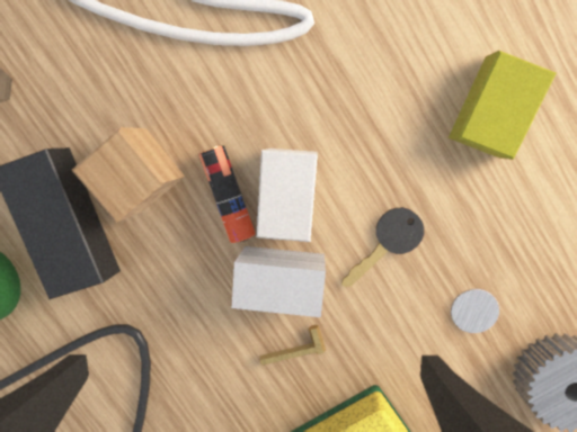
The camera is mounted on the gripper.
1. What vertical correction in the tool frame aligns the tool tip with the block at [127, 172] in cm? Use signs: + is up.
3.8
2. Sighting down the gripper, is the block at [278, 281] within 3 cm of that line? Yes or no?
yes
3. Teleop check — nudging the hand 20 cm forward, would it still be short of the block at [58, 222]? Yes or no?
no
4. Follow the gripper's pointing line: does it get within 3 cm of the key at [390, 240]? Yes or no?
no
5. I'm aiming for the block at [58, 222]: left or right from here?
left
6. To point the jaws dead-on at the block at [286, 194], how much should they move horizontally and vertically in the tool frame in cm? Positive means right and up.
(0.8, 2.9)
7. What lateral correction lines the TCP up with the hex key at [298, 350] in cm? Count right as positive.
1.4
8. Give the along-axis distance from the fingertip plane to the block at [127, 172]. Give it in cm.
9.8
